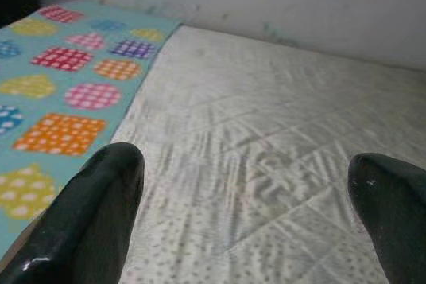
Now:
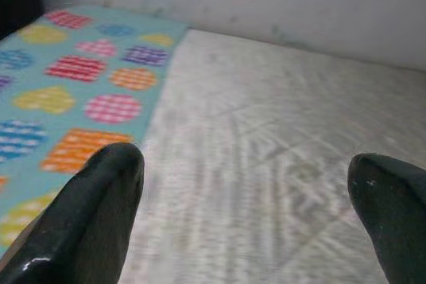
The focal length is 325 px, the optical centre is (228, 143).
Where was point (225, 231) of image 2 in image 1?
[184, 209]
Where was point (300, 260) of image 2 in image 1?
[255, 239]
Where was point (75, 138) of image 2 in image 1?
[51, 122]
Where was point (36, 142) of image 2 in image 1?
[11, 124]
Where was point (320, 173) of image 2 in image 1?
[291, 160]
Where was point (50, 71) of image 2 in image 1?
[36, 60]
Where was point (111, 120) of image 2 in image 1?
[89, 107]
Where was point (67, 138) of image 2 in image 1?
[44, 122]
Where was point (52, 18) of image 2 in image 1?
[44, 13]
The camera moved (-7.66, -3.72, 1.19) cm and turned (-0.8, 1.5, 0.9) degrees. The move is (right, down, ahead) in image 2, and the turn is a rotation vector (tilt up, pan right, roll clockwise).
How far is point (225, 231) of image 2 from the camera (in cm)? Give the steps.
In image 1: (184, 209)
Lens distortion: small
Without the rotation = (184, 209) rotated by (0.8, -1.5, -0.9) degrees = (176, 205)
Shift in x = 176 - 225 = -49 px
Pixels from centre = 176 - 228 = -52 px
Depth = (focal length × move right - pixels from centre × move ahead) / shift = (325 × (-7.66) - (-52) × 1.19) / (-49) = (-2489.5 - (-61.88)) / (-49) = -2427.62 / (-49) = 49.5 cm
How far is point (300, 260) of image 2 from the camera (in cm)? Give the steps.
In image 1: (255, 239)
Lens distortion: small
Without the rotation = (255, 239) rotated by (0.8, -1.5, -0.9) degrees = (248, 234)
Shift in x = 248 - 300 = -52 px
Pixels from centre = 248 - 228 = 20 px
Depth = (focal length × move right - pixels from centre × move ahead) / shift = (325 × (-7.66) - 20 × 1.19) / (-52) = (-2489.5 - 23.8) / (-52) = -2513.3 / (-52) = 48.3 cm
